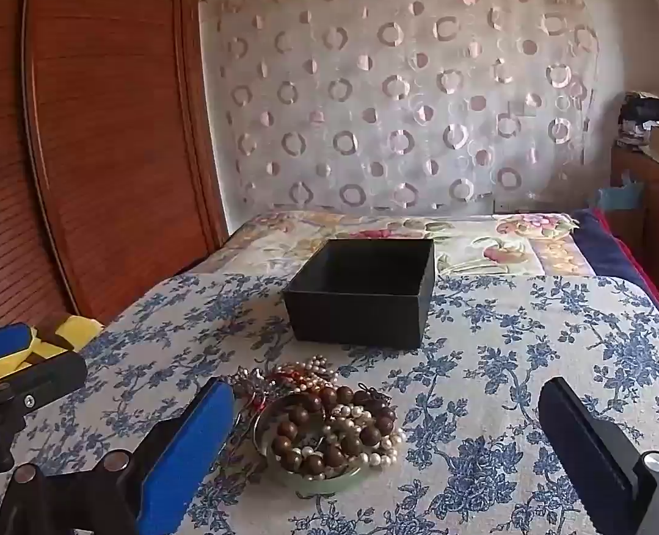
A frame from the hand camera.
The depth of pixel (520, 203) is 197.6 cm.
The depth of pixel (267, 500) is 21.1 cm.
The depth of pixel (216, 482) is 22.8 cm.
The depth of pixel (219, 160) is 239.4 cm.
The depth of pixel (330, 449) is 21.5 cm.
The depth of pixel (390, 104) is 197.9 cm.
